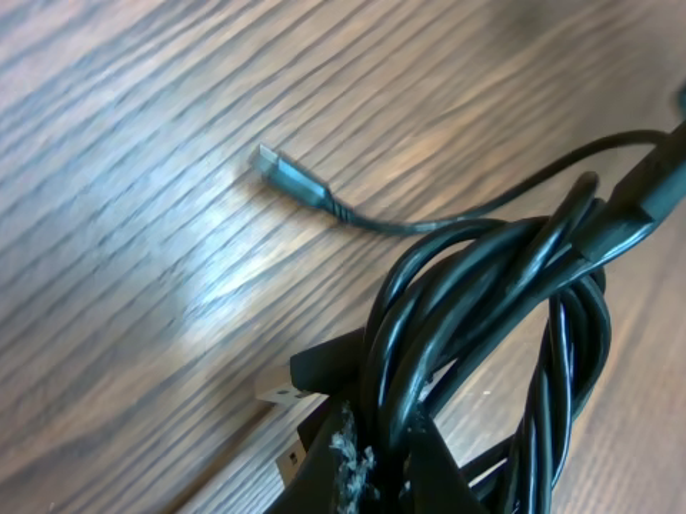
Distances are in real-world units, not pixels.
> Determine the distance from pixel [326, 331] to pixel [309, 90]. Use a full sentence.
The distance separating pixel [326, 331] and pixel [309, 90] is roughly 9.7 cm.
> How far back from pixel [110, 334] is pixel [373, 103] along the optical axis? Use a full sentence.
The depth offset of pixel [373, 103] relative to pixel [110, 334] is 4.6 cm.
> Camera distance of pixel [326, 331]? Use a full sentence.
Pixel [326, 331] is at a depth of 18.5 cm.
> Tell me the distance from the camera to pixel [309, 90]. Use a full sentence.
From where the picture was taken, pixel [309, 90] is about 19.0 cm away.
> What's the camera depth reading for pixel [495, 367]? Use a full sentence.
In camera coordinates, pixel [495, 367] has a depth of 21.8 cm.
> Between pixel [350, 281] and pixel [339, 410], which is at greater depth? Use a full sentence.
Of pixel [350, 281] and pixel [339, 410], the more distant from the viewpoint is pixel [350, 281].
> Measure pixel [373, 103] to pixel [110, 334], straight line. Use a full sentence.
As the crow flies, pixel [373, 103] to pixel [110, 334] is 13.5 cm.
